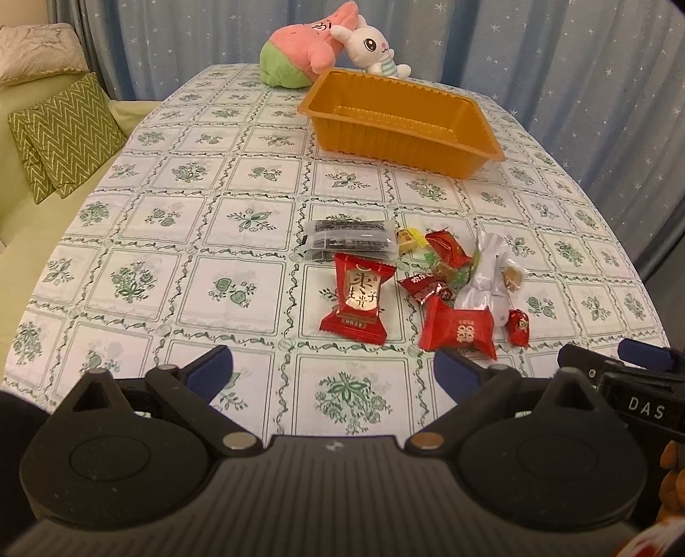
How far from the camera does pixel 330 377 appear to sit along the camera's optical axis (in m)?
0.224

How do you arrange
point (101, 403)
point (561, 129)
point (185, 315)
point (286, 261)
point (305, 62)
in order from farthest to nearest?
point (561, 129) > point (305, 62) > point (286, 261) > point (185, 315) > point (101, 403)

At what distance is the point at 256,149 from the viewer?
398 millimetres

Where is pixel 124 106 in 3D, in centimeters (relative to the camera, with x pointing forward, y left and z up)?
(88.7, 83.7, 66.1)

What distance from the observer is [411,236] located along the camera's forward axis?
0.306m

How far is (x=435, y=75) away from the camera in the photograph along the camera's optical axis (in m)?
0.718

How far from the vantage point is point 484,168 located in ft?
1.468

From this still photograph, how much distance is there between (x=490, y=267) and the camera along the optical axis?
0.284 metres

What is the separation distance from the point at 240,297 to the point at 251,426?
107 millimetres

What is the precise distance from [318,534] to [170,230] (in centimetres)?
31.8

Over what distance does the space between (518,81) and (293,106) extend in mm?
722

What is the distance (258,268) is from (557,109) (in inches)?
39.75

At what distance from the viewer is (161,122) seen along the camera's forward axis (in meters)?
0.429

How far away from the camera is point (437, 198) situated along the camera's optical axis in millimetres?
376

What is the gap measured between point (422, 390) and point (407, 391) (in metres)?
0.012

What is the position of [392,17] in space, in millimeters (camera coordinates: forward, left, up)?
(675, -149, 734)

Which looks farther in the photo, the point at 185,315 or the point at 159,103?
the point at 159,103

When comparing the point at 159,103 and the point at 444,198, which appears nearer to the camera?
the point at 444,198

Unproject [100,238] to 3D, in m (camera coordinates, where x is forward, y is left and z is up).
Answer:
(0.270, 0.259, 0.041)

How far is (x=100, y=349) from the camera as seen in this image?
20.3 cm

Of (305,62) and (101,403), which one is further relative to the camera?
(305,62)

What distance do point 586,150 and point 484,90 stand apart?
0.393 m

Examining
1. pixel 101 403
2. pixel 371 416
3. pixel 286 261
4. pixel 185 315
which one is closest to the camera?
pixel 101 403
